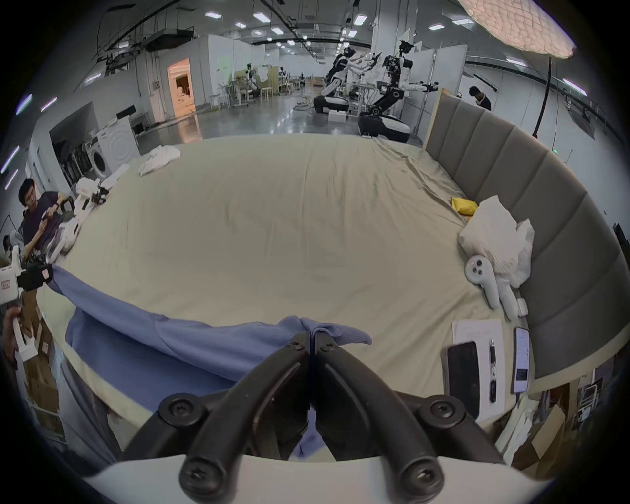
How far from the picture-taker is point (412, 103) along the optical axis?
7.802 ft

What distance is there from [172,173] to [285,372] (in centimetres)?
81.8

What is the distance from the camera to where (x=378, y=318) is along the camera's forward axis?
10.86 inches

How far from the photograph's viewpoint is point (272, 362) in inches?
2.84

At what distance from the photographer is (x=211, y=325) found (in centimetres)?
25.1

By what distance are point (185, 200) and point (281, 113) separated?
12.857ft

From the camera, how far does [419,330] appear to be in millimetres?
262

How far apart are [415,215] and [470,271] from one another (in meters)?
0.199

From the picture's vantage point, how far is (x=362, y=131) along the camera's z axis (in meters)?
2.057

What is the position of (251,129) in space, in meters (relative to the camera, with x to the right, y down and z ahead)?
(-1.044, -2.010, 2.495)

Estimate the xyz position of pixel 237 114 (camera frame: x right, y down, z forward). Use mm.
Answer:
(-1830, -3241, 3327)

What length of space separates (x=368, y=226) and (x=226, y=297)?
319 mm

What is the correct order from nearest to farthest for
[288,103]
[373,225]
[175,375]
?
[175,375]
[373,225]
[288,103]

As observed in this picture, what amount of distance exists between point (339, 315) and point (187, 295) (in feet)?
0.875

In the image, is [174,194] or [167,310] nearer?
[167,310]

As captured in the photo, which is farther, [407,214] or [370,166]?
[370,166]

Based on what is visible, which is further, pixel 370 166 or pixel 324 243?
pixel 370 166

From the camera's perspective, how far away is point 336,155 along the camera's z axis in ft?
2.051

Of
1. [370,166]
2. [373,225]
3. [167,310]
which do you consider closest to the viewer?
[167,310]

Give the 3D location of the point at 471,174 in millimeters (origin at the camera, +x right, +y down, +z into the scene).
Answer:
(574, -285, 485)

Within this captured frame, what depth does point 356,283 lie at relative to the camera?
314 mm

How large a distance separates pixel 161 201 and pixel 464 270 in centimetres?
85.2

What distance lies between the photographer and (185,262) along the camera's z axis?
0.315 m
